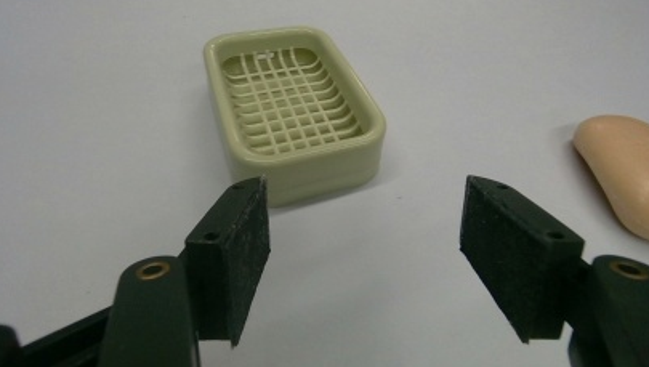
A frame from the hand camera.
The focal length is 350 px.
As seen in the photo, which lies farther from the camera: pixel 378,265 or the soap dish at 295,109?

soap dish at 295,109

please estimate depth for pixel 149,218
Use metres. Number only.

0.178

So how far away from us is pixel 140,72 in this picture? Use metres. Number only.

0.250

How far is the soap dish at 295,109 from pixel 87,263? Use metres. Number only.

0.134

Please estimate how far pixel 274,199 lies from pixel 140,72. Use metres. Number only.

0.154

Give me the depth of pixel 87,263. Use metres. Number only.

0.161

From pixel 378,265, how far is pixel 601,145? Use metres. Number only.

0.157

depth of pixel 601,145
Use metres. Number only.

0.204

